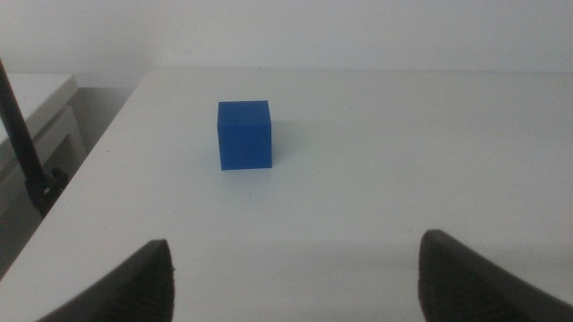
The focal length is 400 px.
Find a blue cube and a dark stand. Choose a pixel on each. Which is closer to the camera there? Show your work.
Blue cube: pixel (245, 134), depth ≈ 37.9 cm
Dark stand: pixel (21, 142), depth ≈ 43.2 cm
Comparison: 37.9 < 43.2
Closer: blue cube
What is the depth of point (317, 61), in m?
0.620
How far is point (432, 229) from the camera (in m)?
0.335
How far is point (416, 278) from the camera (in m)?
0.293
